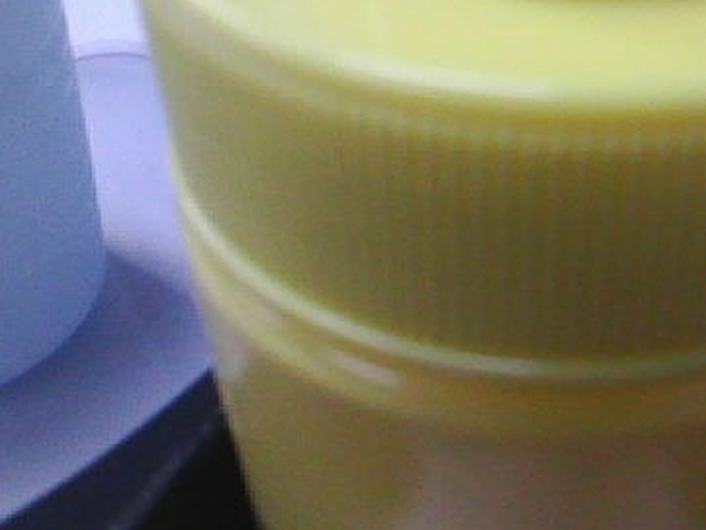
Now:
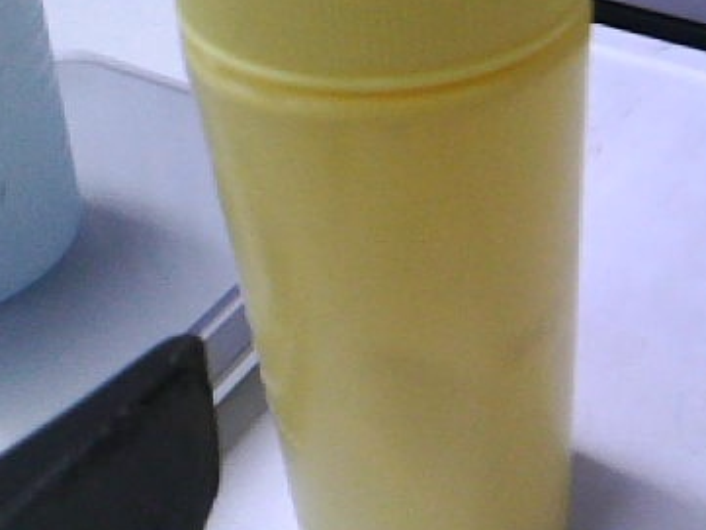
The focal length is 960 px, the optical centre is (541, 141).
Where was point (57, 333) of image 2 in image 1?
[47, 447]
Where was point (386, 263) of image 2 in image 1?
out of view
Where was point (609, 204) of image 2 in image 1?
out of view
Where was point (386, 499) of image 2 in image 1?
out of view
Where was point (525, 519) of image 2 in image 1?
out of view
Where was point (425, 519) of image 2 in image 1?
out of view
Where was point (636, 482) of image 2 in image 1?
out of view
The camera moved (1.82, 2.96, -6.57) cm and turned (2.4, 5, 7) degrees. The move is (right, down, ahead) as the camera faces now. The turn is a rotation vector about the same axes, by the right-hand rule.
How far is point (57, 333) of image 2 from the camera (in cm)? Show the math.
Match in image 1: (47, 447)
Lens distortion: small
With the camera's turn undone = (47, 447) rotated by (-2.4, -5, -7) degrees = (-26, 576)
Parallax in y = 576 - 333 = 243 px
Pixels from centre = 576 - 141 = 435 px
Depth = (focal length * move down - pixels from centre * move ahead) / parallax = (960 * 2.96 - 435 * (-6.57)) / 243 = (2841.6 - (-2857.95)) / 243 = 5699.55 / 243 = 23.5 cm
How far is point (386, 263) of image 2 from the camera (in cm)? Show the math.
Match in image 1: out of view, so can't triangulate
Depth ≈ 14.2 cm
